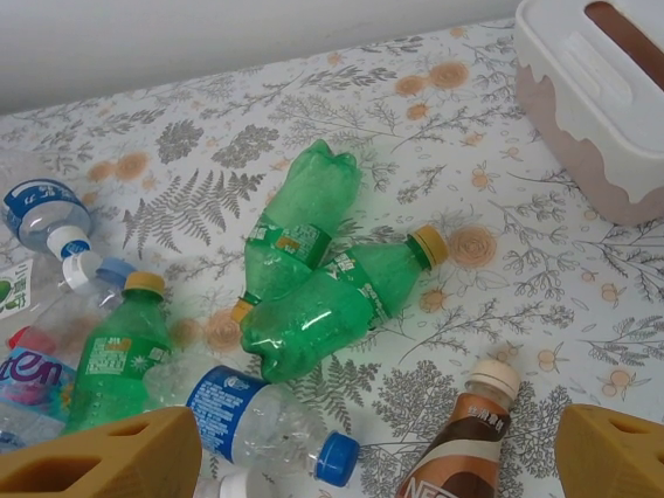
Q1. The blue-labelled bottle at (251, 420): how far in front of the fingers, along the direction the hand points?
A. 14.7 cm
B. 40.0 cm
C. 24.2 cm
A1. A

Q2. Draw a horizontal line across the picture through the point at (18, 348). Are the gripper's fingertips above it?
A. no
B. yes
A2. A

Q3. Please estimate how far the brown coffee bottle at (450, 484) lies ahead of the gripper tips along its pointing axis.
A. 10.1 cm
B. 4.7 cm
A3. A

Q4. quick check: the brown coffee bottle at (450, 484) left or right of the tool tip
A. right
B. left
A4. A

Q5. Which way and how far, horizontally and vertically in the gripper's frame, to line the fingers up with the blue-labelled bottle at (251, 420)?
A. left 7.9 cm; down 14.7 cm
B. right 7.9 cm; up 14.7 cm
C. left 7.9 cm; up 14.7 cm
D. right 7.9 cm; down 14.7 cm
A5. A

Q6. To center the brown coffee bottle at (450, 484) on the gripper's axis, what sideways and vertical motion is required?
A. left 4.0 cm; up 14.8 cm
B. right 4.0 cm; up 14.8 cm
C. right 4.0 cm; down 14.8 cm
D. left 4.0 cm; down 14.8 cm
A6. C

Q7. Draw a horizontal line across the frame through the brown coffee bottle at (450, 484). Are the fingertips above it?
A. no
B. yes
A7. B

